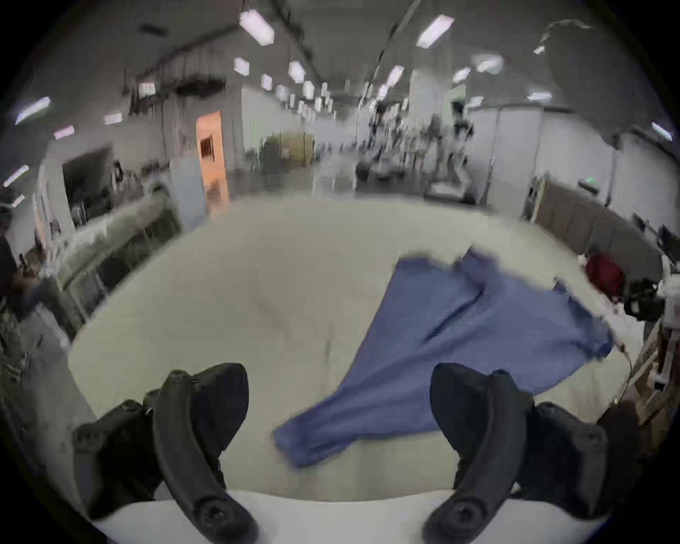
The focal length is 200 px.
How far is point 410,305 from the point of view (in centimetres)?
38.3

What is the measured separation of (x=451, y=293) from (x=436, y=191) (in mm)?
2380

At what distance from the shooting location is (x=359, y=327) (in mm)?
350

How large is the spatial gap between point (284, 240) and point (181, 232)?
151.8 centimetres

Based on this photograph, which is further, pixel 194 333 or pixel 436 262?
pixel 436 262

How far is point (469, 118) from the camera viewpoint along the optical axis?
8.748ft

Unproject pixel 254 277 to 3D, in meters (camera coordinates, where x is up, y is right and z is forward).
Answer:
(-0.012, -0.218, 0.480)

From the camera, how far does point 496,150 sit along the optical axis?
220.2 centimetres

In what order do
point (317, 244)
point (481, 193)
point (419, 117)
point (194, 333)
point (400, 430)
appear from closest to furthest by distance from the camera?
point (400, 430) < point (194, 333) < point (317, 244) < point (481, 193) < point (419, 117)

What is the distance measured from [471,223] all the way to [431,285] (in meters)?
0.672

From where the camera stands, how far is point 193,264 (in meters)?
0.546

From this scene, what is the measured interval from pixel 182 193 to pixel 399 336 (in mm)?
2619

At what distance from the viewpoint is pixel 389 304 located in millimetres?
393

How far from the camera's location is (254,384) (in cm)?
25.7

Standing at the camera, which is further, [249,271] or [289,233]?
[289,233]

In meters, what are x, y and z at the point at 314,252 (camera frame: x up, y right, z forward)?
(0.058, -0.075, 0.576)

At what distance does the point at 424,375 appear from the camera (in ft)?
0.859

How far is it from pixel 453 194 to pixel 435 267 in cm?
229.0

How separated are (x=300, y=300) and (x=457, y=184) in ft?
9.143

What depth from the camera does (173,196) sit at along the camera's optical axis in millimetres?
1650

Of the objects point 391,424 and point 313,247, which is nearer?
point 391,424

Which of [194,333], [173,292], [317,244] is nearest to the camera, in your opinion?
[194,333]

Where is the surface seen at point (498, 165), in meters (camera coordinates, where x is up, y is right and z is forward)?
(1.701, 2.518, 2.248)
